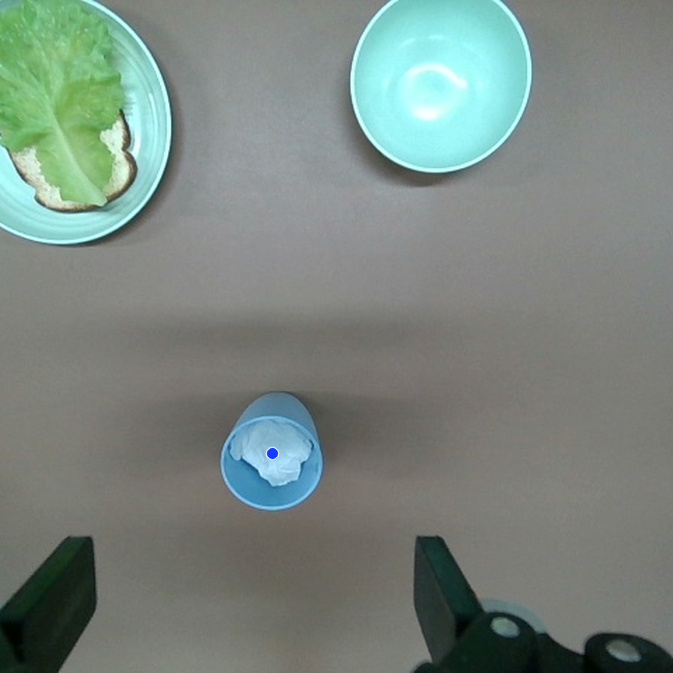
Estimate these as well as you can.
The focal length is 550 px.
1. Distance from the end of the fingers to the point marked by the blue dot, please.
About 30.8 centimeters from the point marked by the blue dot.
